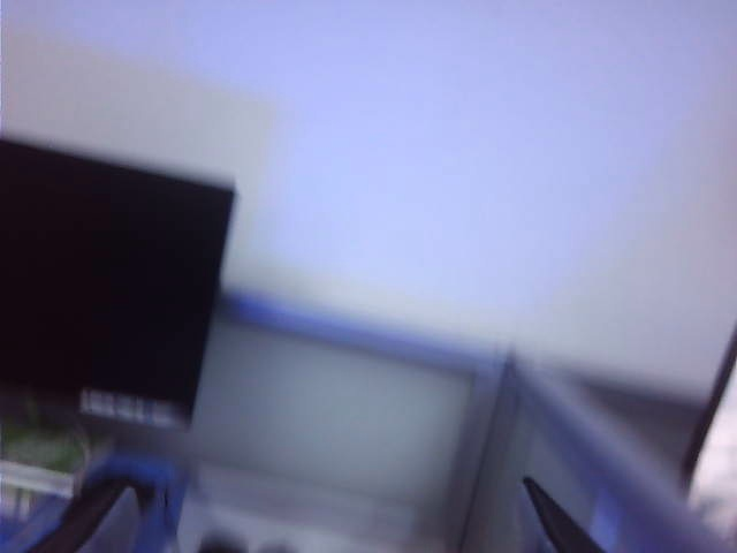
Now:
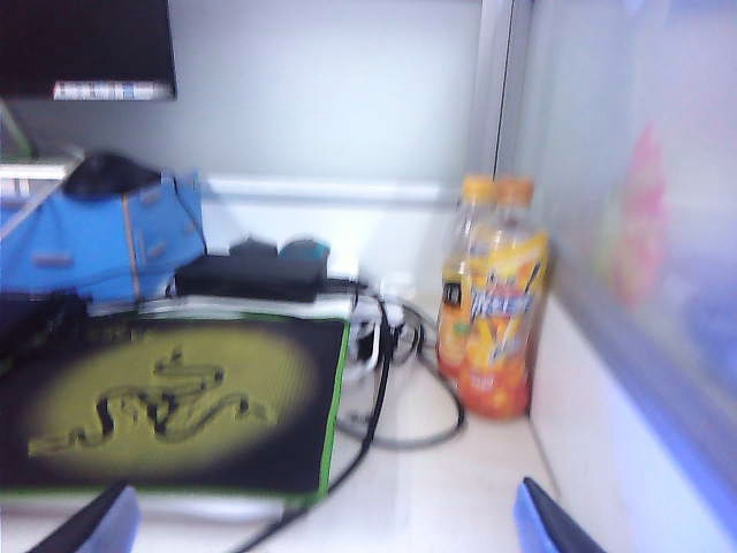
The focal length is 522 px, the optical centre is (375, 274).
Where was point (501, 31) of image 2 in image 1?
[488, 398]
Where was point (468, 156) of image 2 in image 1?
[447, 492]
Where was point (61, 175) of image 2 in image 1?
[69, 494]
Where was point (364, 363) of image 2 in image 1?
out of view
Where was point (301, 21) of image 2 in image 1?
[316, 352]
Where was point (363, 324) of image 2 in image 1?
out of view
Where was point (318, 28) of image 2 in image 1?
[330, 360]
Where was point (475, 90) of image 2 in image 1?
[460, 439]
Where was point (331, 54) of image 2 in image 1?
[337, 382]
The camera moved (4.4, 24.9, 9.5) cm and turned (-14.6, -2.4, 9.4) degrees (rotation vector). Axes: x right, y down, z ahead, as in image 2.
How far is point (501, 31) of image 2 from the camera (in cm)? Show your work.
Same point in image 1: (488, 398)
Lens distortion: small
Without the rotation = (488, 398) rotated by (14.6, 2.4, -9.4) degrees = (516, 242)
Shift in y = 242 - 31 = 211 px
Pixels from centre = 242 - 274 = -32 px
Depth = (focal length * move down - pixels from centre * move ahead) / shift = (522 * 24.9 - (-32) * 9.5) / 211 = (12997.8 - (-304)) / 211 = 13301.8 / 211 = 63.0 cm
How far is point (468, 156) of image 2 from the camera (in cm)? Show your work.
Same point in image 1: (447, 492)
Lens distortion: small
Without the rotation = (447, 492) rotated by (14.6, 2.4, -9.4) degrees = (486, 334)
Shift in y = 334 - 156 = 178 px
Pixels from centre = 334 - 274 = 60 px
Depth = (focal length * move down - pixels from centre * move ahead) / shift = (522 * 24.9 - 60 * 9.5) / 178 = (12997.8 - 570) / 178 = 12427.8 / 178 = 69.8 cm
